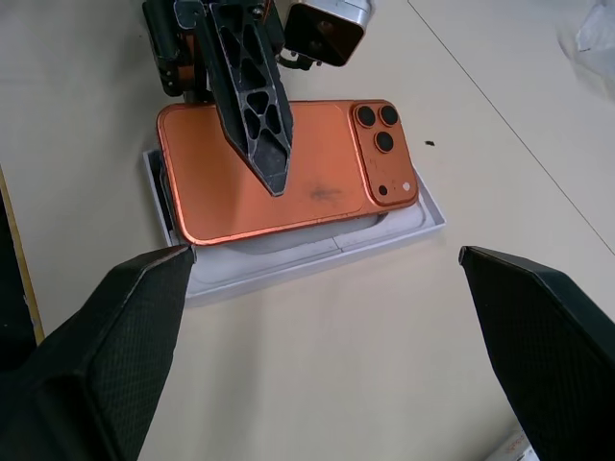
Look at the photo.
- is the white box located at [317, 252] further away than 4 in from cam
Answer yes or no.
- yes
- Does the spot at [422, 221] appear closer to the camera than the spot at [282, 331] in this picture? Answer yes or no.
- no
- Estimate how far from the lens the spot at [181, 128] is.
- approx. 8.0 in
